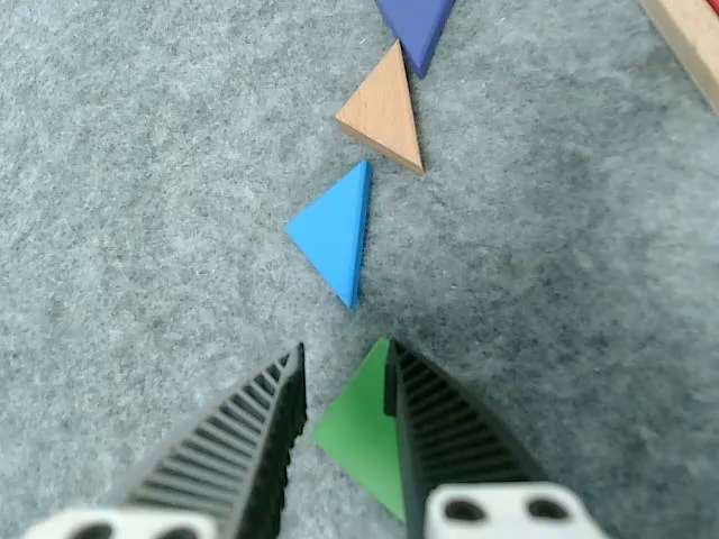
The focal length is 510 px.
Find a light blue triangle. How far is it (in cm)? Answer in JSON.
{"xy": [328, 230], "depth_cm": 16.2}
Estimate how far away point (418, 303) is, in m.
0.15
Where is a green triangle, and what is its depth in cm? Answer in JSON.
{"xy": [355, 432], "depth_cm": 14.0}
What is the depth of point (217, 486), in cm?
8.3
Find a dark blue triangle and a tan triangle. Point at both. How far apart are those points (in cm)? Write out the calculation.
Dark blue triangle: pixel (416, 21), depth ≈ 17.0 cm
Tan triangle: pixel (378, 117), depth ≈ 16.3 cm
Offset in the image plane ≈ 3.6 cm
Depth offset = 17.0 - 16.3 = 0.7 cm
Straight-line distance = sqrt(offset in the image plane^2 + depth offset^2) = sqrt(3.6^2 + 0.7^2) = 3.7 cm
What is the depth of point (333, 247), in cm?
16.0
